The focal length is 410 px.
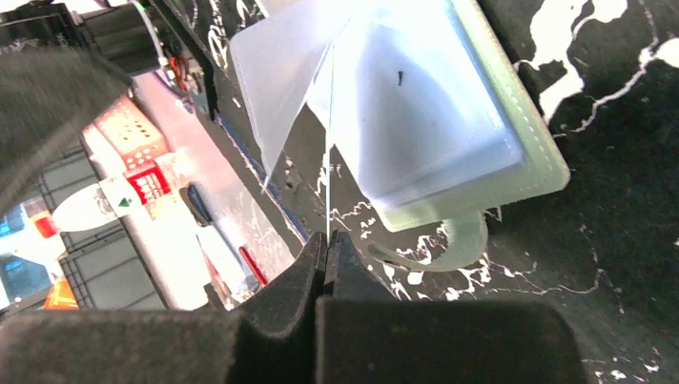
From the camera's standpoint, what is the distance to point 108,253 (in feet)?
7.22

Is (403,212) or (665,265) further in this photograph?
(403,212)

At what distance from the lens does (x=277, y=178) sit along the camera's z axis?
1.044 ft

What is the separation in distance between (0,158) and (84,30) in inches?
13.00

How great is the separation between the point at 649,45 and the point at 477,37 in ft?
0.13

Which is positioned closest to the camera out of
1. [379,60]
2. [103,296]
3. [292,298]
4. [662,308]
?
[292,298]

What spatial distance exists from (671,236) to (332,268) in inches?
3.24

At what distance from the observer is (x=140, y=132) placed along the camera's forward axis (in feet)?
2.39

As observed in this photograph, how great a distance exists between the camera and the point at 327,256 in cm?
11.4

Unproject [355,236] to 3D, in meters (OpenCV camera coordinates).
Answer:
(0.010, 0.027, 0.247)

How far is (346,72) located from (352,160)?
0.144 ft

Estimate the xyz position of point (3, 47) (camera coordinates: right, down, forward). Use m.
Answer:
(-0.246, -0.106, 0.306)

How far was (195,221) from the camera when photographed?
0.77 metres

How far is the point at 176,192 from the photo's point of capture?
74.3cm

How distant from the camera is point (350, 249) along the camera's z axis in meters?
0.12

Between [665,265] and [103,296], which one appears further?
[103,296]

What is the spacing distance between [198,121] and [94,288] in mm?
2027

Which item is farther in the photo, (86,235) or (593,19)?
(86,235)

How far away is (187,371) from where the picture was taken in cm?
3.0

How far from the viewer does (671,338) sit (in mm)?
107

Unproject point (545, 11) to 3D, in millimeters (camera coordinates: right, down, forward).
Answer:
(50, -43, 97)

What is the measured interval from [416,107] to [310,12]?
5.3 cm

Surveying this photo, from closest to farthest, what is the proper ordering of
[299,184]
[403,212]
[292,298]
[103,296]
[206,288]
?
1. [292,298]
2. [403,212]
3. [299,184]
4. [206,288]
5. [103,296]
